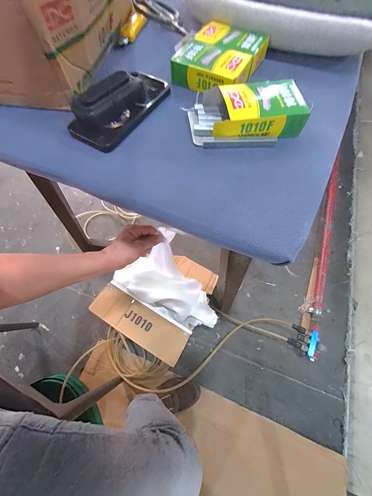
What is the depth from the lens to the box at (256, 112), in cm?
28.2
